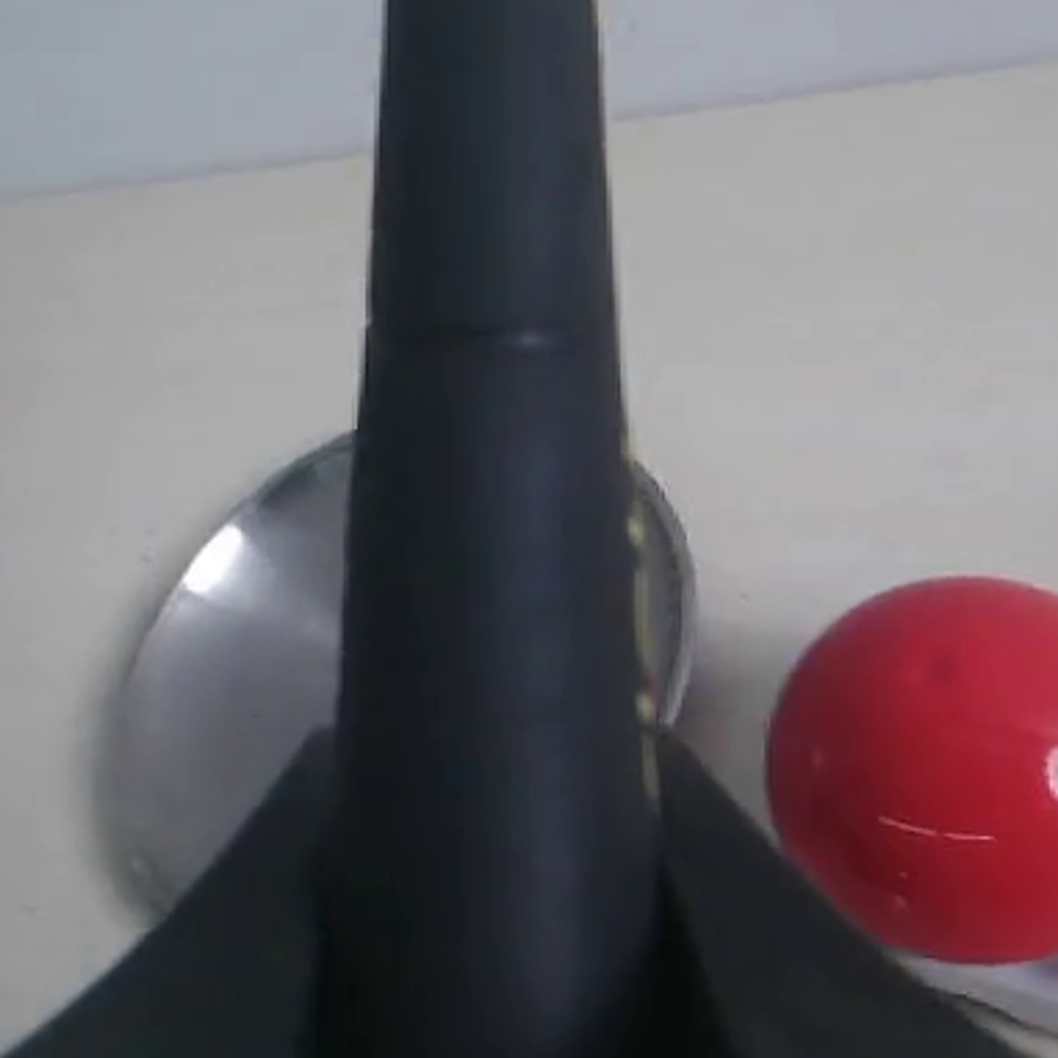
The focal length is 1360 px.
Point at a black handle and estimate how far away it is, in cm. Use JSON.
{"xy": [486, 552], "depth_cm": 8.7}
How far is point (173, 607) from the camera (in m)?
0.49
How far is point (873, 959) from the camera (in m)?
0.08
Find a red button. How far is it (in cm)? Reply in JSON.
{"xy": [979, 760], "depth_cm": 28.6}
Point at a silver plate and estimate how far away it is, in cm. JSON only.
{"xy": [236, 666], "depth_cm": 47.1}
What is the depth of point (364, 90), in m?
0.65
